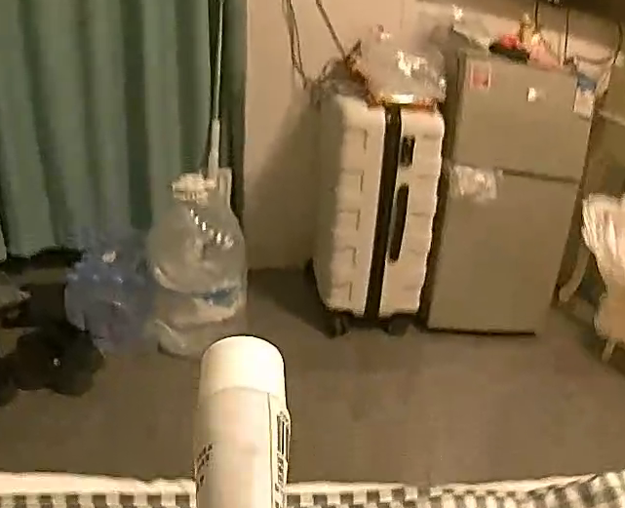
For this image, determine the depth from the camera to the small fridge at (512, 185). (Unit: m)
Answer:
~1.50 m
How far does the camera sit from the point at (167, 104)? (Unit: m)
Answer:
~1.65 m
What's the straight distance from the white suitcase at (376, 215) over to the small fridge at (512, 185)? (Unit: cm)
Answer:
~37 cm
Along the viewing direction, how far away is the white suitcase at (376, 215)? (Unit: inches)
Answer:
~58 in
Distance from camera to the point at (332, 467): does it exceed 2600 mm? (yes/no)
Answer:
no
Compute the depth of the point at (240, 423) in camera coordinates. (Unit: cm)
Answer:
~12 cm
